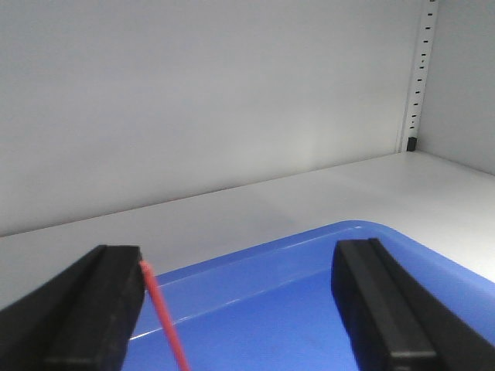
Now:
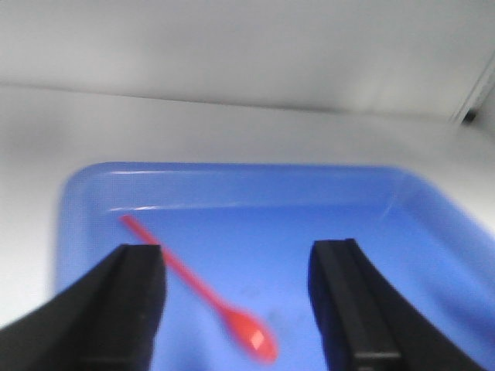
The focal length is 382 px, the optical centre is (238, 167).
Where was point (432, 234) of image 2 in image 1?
hidden
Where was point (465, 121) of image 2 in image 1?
[409, 147]
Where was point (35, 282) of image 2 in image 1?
out of view
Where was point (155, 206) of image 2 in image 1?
hidden
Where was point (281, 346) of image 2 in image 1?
out of view
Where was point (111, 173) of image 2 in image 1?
hidden
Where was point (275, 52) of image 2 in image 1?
[203, 137]
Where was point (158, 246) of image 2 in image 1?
on the gripper
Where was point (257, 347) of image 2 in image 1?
out of view
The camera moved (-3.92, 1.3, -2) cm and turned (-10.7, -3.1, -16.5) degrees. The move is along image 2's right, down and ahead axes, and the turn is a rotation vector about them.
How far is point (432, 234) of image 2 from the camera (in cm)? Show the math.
In image 1: hidden, so can't triangulate
Estimated depth ~ 33.6 cm
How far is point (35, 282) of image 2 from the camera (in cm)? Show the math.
In image 1: out of view, so can't triangulate
Estimated depth ~ 22.8 cm
